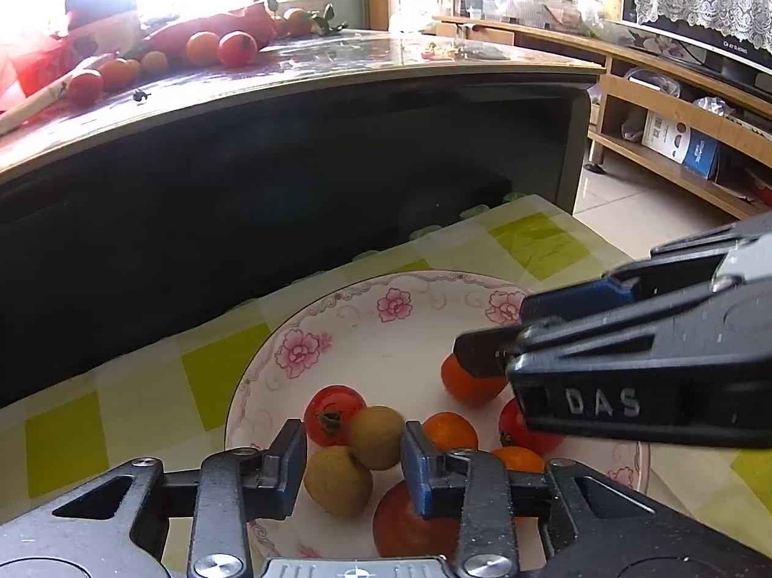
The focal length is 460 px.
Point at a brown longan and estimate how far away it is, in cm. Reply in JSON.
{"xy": [376, 437], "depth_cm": 17.0}
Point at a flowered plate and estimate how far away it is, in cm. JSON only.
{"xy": [332, 329], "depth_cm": 23.4}
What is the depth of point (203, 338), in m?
0.264
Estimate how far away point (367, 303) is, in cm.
24.1
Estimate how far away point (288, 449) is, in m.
0.121
